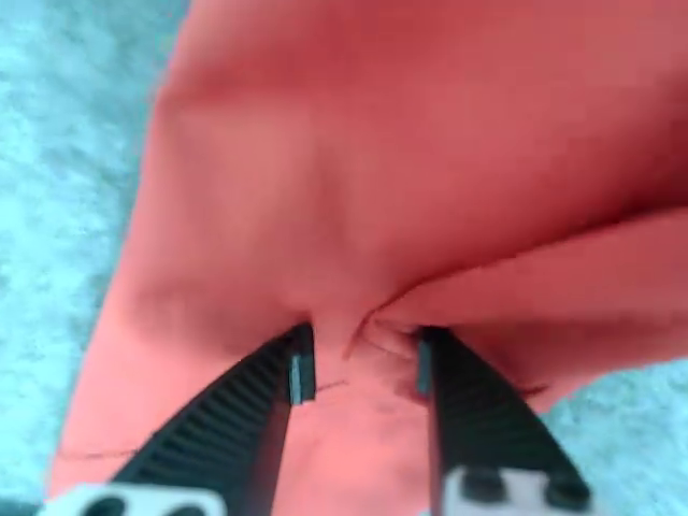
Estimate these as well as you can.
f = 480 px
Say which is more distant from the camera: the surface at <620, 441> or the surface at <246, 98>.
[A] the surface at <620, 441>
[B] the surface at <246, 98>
[A] the surface at <620, 441>
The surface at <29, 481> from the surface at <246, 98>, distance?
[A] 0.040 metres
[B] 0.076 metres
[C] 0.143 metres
[C] 0.143 metres
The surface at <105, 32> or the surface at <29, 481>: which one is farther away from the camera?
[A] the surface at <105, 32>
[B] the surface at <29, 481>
[B] the surface at <29, 481>
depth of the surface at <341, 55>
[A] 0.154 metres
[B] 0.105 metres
[B] 0.105 metres
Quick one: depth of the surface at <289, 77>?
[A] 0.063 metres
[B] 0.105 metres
[B] 0.105 metres
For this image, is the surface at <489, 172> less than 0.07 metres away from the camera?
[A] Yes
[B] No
[B] No
